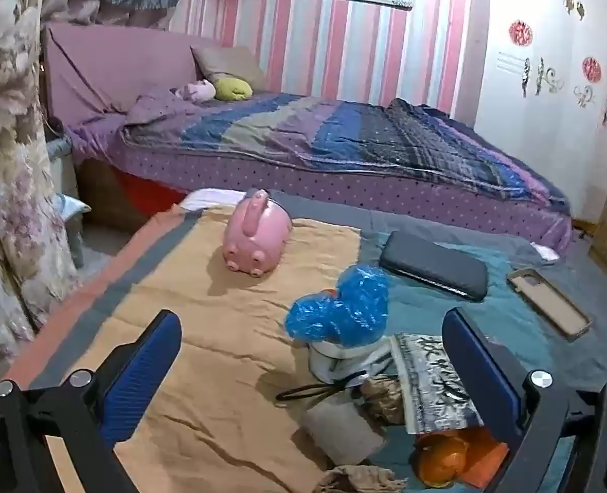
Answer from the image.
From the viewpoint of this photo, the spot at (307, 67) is 252.4 centimetres away.
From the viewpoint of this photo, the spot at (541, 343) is 28.8 centimetres away.
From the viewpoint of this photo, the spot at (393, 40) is 225.2 centimetres away.
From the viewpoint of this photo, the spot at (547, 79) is 160.8 centimetres away.
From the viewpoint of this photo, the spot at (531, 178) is 93.4 centimetres away.
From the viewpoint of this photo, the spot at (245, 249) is 34.6 centimetres away.
